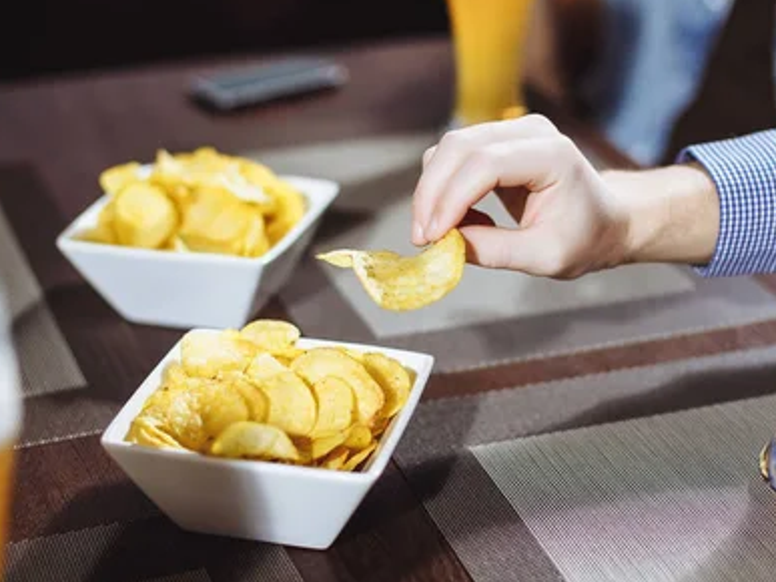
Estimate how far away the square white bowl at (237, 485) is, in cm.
83.3
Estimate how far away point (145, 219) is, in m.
1.135
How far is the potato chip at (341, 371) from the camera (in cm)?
88.5
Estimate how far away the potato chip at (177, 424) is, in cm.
85.7
